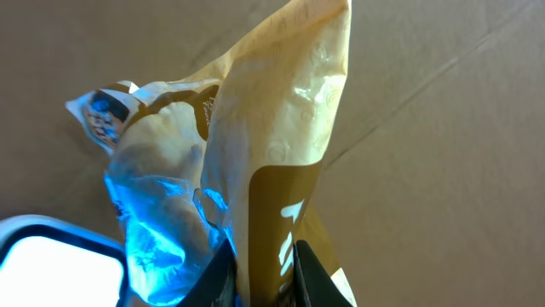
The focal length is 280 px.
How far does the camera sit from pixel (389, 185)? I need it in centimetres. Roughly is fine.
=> Roughly 27 cm.
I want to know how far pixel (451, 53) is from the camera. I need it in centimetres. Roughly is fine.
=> Roughly 22 cm.
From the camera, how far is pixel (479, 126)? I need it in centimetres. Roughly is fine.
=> Roughly 26 cm.
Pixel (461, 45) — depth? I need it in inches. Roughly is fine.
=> Roughly 9 in.
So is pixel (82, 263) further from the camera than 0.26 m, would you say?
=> No.
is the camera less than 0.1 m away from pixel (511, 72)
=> No.
